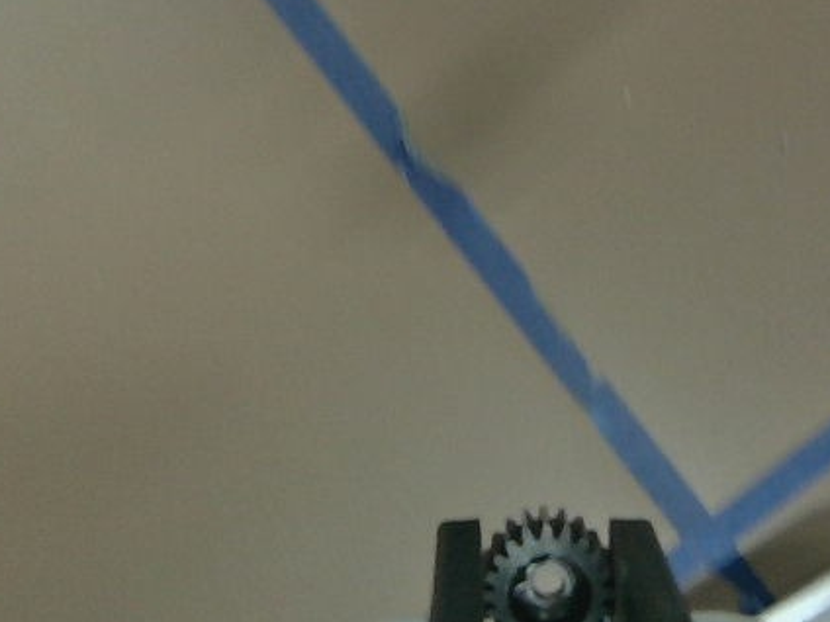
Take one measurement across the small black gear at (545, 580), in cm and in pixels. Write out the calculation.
Physical size ≈ 1.8 cm
Endpoints: (486, 580), (609, 580)
Size in pixels = 609 - 486 = 123 px
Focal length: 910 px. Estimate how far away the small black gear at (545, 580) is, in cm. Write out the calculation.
Distance = focal length * physical size / size in pixels = 910 * 1.8 / 123 = 13.3 cm
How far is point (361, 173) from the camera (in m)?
0.227
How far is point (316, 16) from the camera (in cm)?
22.1
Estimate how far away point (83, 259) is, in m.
0.229
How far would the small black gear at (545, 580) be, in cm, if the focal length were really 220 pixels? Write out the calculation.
Distance = focal length * physical size / size in pixels = 220 * 1.8 / 123 = 3.2 cm
